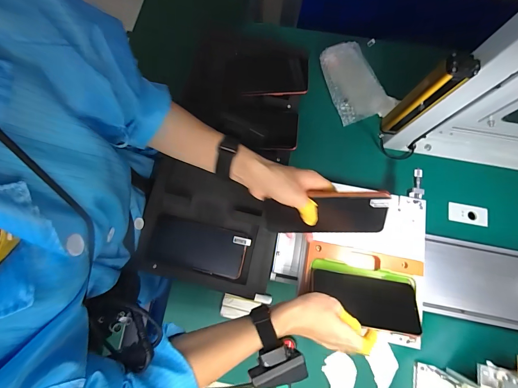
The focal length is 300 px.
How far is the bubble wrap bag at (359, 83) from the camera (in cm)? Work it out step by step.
Opposite edges: (339, 43), (372, 116)
Actual size ≈ 18.7 cm
Apparent size = √((372 − 339)² + (116 − 43)²) = 80 px
Depth = focal length × actual size ÷ apparent size = 300 × 18.7 ÷ 80 = 70.1 cm
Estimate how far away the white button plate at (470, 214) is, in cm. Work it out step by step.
Opposite edges: (447, 210), (488, 218)
Actual size ≈ 8.7 cm
Apparent size = √((488 − 447)² + (218 − 210)²) = 42 px
Depth = focal length × actual size ÷ apparent size = 300 × 8.7 ÷ 42 = 62.1 cm
